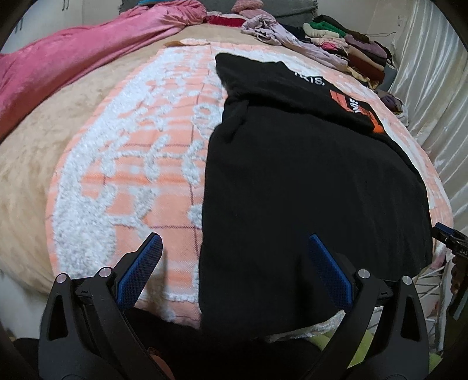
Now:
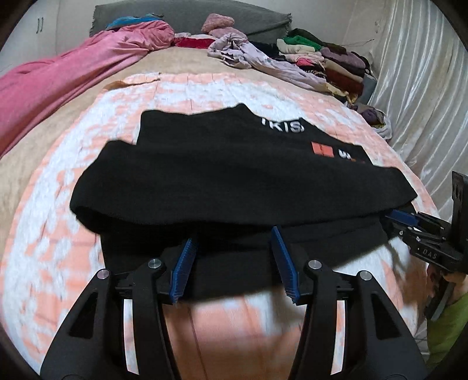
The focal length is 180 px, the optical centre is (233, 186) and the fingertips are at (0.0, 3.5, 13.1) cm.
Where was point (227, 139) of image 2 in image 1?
[276, 74]
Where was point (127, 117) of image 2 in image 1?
[197, 60]
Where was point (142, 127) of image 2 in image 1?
[219, 61]
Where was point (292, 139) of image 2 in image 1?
[316, 86]
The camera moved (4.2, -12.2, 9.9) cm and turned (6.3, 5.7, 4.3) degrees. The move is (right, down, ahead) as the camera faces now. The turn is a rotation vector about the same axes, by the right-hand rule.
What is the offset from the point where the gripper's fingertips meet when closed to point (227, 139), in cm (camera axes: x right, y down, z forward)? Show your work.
In image 1: (276, 74)
Lens distortion: too large to triangulate
Depth ≈ 20.6 cm
Right of the camera = (x − centre x) × depth / focal length = (227 − 233) × 20.6 / 180 = -0.7 cm
Down from the camera = (y − centre y) × depth / focal length = (139 − 186) × 20.6 / 180 = -5.4 cm
From the fingertips = (right, down, depth) − fingertips = (-0.7, -5.4, 20.6) − (0.0, 3.5, 13.1) = (-0.7, -8.9, 7.5) cm
Would the fingertips close on that exact spot? no
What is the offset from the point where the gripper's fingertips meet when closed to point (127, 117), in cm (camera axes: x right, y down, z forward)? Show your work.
In image 1: (197, 60)
Lens distortion: too large to triangulate
Depth ≈ 24.5 cm
Right of the camera ≈ -17.5 cm
Down from the camera ≈ -11.3 cm
From the fingertips = (right, down, depth) − fingertips = (-17.5, -11.3, 24.5) − (0.0, 3.5, 13.1) = (-17.5, -14.8, 11.4) cm
Would the fingertips close on that exact spot? no
